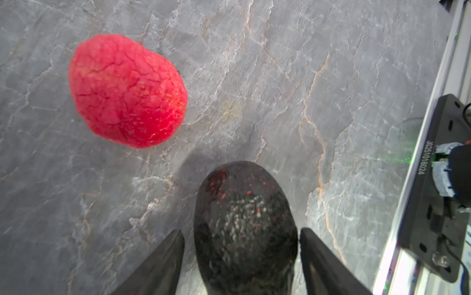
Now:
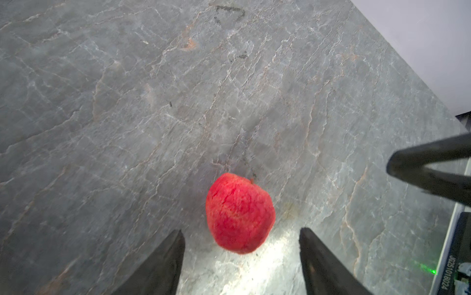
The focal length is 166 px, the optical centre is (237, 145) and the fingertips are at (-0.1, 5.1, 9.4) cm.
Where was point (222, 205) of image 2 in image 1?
[75, 64]
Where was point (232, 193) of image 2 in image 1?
[89, 44]
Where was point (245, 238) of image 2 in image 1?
[117, 105]
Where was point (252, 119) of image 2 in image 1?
[167, 3]
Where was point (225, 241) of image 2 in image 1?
[91, 117]
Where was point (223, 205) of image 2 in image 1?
[77, 63]
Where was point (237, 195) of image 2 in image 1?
[94, 43]
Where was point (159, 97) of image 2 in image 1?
out of view
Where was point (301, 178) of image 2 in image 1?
[243, 71]
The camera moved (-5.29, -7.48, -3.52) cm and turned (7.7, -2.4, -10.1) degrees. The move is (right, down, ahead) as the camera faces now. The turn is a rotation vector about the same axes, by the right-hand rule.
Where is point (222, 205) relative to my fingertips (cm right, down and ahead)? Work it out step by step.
Match in image 1: (75, 64)
Lens distortion: small
With the camera's turn undone = (75, 64) rotated by (-7.7, 2.4, 10.1) degrees = (110, 69)
Shift in y = 69 - 205 = -136 px
Pixels from centre = 69 - 145 = -76 px
Depth = (focal length * move down - pixels from centre * move ahead) / shift = (166 * (-7.48) - (-76) * (-3.52)) / (-136) = (-1241.68 - 267.52) / (-136) = -1509.2 / (-136) = 11.1 cm
Right of the camera ≈ -1.0 cm
Down from the camera ≈ 3.8 cm
Offset = (right, down, depth) - fingertips = (-1.0, 3.8, 11.1) - (-0.1, 5.1, 9.4) = (-0.9, -1.3, 1.7) cm
Is that point where the fingertips would close? no
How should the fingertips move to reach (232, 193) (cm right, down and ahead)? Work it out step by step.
Match in image 1: (89, 44)
Lens distortion: small
With the camera's turn undone = (89, 44) rotated by (-7.7, 2.4, 10.1) degrees = (127, 54)
Shift in y = 54 - 193 = -139 px
Pixels from centre = 54 - 145 = -91 px
Depth = (focal length * move down - pixels from centre * move ahead) / shift = (166 * (-7.48) - (-91) * (-3.52)) / (-139) = (-1241.68 - 320.32) / (-139) = -1562 / (-139) = 11.2 cm
Right of the camera ≈ -0.3 cm
Down from the camera ≈ 3.0 cm
Offset = (right, down, depth) - fingertips = (-0.3, 3.0, 11.2) - (-0.1, 5.1, 9.4) = (-0.2, -2.1, 1.8) cm
Is that point where the fingertips would close? no
